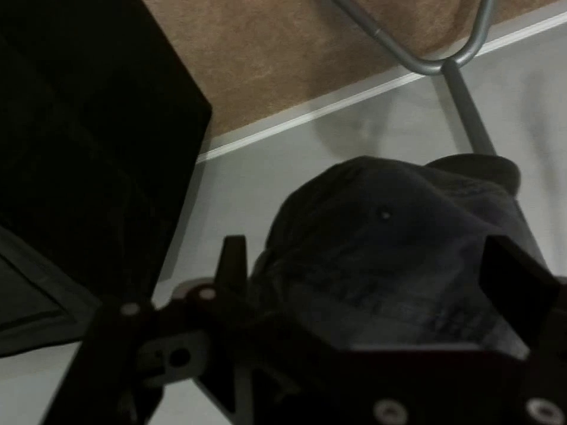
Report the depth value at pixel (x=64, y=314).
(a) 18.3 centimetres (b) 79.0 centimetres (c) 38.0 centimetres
(b) 79.0 centimetres
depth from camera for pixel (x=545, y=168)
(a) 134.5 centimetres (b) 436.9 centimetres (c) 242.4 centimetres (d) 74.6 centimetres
(d) 74.6 centimetres
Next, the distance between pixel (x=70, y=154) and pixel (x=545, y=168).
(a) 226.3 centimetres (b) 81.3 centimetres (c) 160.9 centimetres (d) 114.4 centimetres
(b) 81.3 centimetres
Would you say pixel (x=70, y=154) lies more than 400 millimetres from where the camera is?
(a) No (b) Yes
(b) Yes
